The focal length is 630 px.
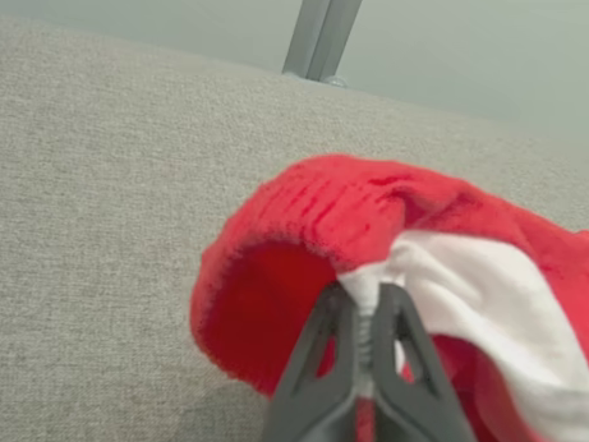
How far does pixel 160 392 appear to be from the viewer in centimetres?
18.5

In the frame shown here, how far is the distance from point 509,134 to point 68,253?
0.323 meters

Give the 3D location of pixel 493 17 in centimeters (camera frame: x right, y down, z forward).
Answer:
(23.7, -24.1, 74.0)

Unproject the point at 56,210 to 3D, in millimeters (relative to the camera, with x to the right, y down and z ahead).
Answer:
(-85, -3, 231)

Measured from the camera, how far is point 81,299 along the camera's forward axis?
0.202 meters

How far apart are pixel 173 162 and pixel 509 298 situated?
0.179 meters

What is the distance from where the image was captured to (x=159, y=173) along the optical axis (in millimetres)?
268

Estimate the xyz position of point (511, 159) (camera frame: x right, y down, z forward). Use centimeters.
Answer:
(14.2, -4.0, 40.0)

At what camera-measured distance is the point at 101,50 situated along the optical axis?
1.174 ft

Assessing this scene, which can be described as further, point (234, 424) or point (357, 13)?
point (357, 13)

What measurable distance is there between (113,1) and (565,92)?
0.579 metres

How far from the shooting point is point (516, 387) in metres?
0.132

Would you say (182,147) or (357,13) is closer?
(182,147)

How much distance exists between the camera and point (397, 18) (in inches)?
28.21

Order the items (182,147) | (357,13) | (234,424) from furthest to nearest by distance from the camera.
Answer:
1. (357,13)
2. (182,147)
3. (234,424)

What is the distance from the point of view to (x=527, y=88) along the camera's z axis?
81.5 centimetres

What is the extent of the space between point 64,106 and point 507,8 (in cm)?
60.6

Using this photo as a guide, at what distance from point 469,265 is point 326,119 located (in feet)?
0.782

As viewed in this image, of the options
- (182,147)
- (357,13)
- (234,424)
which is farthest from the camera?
(357,13)

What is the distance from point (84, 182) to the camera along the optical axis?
249 millimetres

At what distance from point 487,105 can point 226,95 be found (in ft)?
1.818

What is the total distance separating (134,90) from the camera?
323 mm
